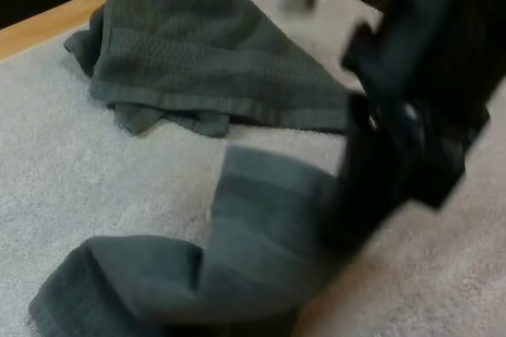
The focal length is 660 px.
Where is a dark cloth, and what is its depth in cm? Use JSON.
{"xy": [134, 311], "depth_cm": 41.2}
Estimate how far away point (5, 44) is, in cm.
70.2
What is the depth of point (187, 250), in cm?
39.9
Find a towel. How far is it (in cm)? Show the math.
Location: (191, 56)
Edge pixels: (79, 63), (313, 59)
Size in pixels = √((313 - 79)² + (63 - 59)²) = 234 px
Real size ≈ 23.6 cm
Depth = focal length × real size / size in pixels = 660 × 23.6 / 234 = 66.6 cm
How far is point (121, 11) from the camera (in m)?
0.630
